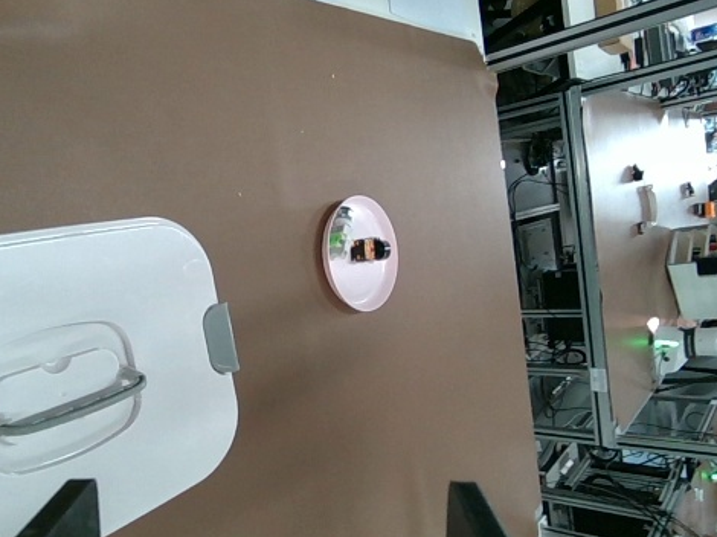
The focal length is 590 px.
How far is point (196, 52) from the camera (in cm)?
73.2
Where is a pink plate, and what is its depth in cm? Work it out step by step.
Position in the image: (363, 284)
Edges: (360, 196), (360, 310)
Size in pixels = 310 - 196 = 114 px
Physical size ≈ 18.3 cm
Distance = focal length * physical size / size in pixels = 590 * 18.3 / 114 = 94.7 cm
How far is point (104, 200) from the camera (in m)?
0.631
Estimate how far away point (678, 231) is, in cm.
268.6
